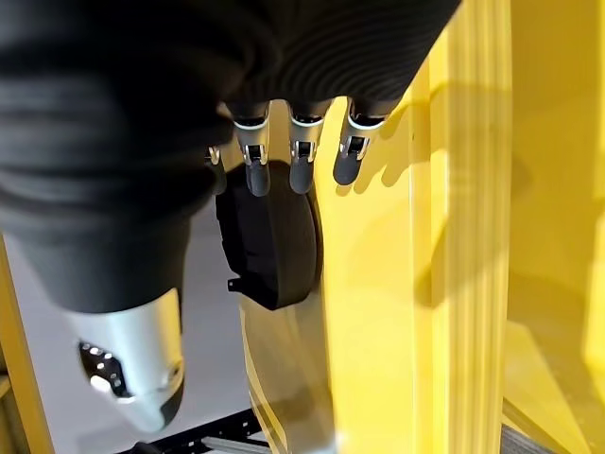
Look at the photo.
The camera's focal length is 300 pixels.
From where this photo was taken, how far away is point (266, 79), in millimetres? 71
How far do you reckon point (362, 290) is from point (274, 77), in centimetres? 14.4
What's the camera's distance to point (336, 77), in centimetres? 7.4
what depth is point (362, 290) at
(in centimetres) 18.6
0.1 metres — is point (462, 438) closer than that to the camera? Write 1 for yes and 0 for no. 0
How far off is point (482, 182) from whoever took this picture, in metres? 0.129
